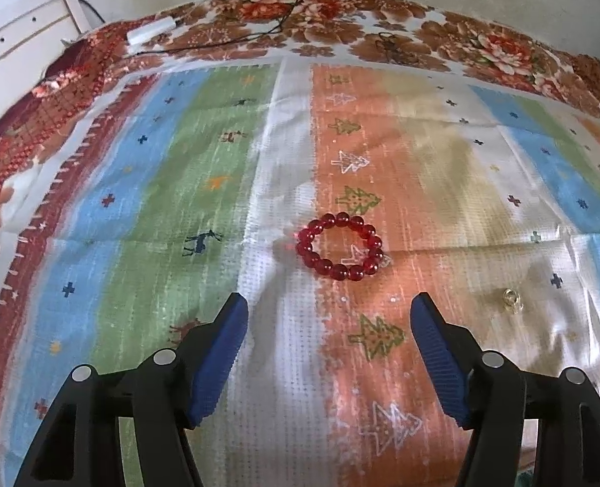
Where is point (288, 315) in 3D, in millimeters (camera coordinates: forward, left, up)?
(223, 9, -54)

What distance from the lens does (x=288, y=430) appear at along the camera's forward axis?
170 millimetres

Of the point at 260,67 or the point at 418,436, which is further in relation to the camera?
the point at 260,67

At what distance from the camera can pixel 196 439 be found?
16.2cm

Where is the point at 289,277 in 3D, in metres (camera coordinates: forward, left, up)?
(0.243, 0.008, -0.027)

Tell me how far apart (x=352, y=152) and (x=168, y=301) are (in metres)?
0.252

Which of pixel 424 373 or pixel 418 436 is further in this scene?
pixel 424 373

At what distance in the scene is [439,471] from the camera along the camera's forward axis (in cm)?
14.8

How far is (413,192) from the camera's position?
0.987ft

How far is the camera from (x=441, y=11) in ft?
2.040

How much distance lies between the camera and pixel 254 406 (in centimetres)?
18.0

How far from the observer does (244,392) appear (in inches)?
7.31

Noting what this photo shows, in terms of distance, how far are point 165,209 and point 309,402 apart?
0.220 meters

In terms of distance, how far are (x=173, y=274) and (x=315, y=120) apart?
0.265 meters

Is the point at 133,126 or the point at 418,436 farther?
the point at 133,126

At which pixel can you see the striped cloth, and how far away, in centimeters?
(174, 203), 28.9 centimeters

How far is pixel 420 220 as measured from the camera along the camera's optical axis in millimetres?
278

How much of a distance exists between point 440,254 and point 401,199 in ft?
0.239

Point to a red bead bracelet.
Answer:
(341, 248)
